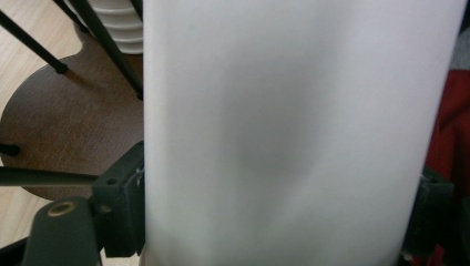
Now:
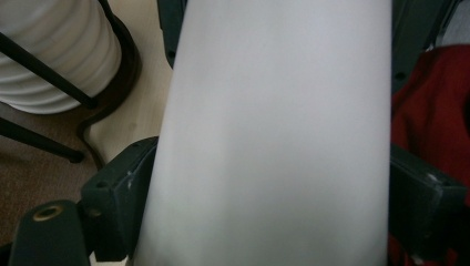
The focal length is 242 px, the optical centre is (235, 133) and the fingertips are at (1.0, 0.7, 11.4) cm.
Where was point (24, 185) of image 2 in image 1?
[99, 109]
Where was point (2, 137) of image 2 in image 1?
[88, 66]
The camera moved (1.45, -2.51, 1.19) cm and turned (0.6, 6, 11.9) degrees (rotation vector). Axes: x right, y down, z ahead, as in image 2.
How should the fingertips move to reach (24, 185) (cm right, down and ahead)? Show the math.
In image 1: (99, 109)
Lens distortion: small
With the camera's turn undone = (99, 109) rotated by (-0.6, -6, -11.9) degrees = (62, 143)
Parallax in y = 143 - 185 = -42 px
Pixels from centre = 143 - 133 = 10 px
Depth = (focal length * move down - pixels from centre * move ahead) / parallax = (242 * (-2.51) - 10 * 1.19) / (-42) = (-607.42 - 11.9) / (-42) = -619.32 / (-42) = 14.7 cm
Right of the camera ≈ -13.0 cm
Down from the camera ≈ 3.2 cm
From the fingertips = (right, down, depth) - fingertips = (-13.0, 3.2, 14.7) - (1.0, 0.7, 11.4) = (-14.0, 2.5, 3.3) cm
Would the fingertips close on that exact spot? no
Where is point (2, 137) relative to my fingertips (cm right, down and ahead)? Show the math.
In image 1: (88, 66)
Lens distortion: small
With the camera's turn undone = (88, 66) rotated by (-0.6, -6, -11.9) degrees = (40, 100)
Parallax in x = 40 - 2 = 38 px
Pixels from centre = 40 - 235 = -195 px
Depth = (focal length * move right - pixels from centre * move ahead) / parallax = (242 * 1.45 - (-195) * 1.19) / 38 = (350.9 - (-232.05)) / 38 = 582.95 / 38 = 15.3 cm
Right of the camera ≈ -14.9 cm
Down from the camera ≈ 0.3 cm
From the fingertips = (right, down, depth) - fingertips = (-14.9, 0.3, 15.3) - (1.0, 0.7, 11.4) = (-15.9, -0.4, 3.9) cm
Would the fingertips close on that exact spot? no
